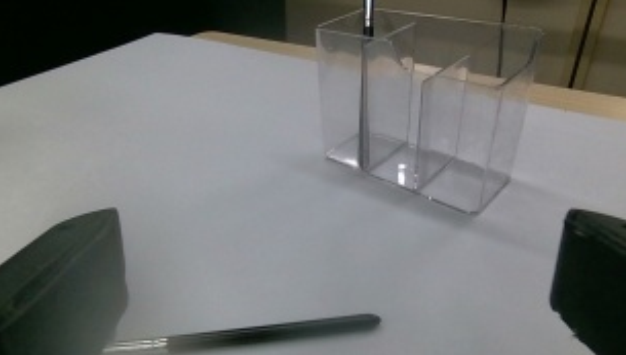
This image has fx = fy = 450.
At which pixel can you see the organizer, and how far away, in metres? Write "None" for anything that's not in the picture.
column 429, row 107, 0.265 m
depth from camera for the point at column 557, row 64
1.401 m
What is the distance between the camera and the point at column 579, row 175?
0.308 m
